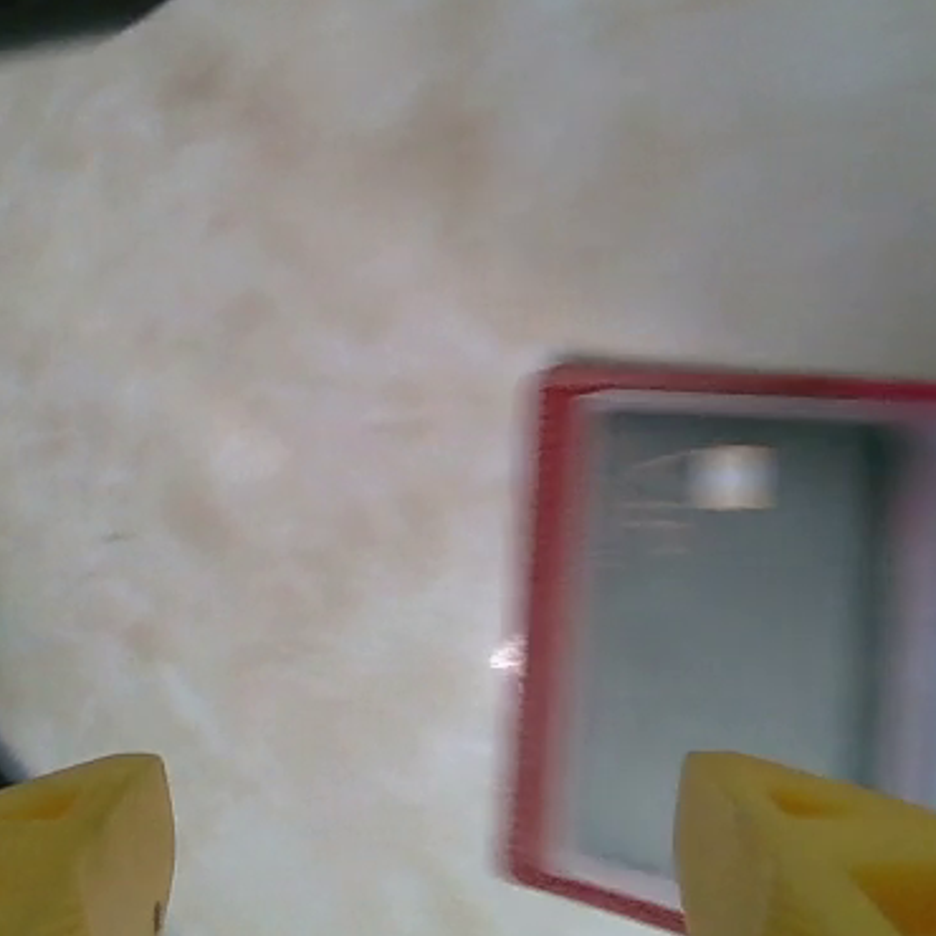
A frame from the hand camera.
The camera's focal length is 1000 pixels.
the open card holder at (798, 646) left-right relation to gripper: right
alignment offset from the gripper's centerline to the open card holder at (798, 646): 0.07 m right / 0.04 m down
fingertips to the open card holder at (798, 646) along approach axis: 0.07 m
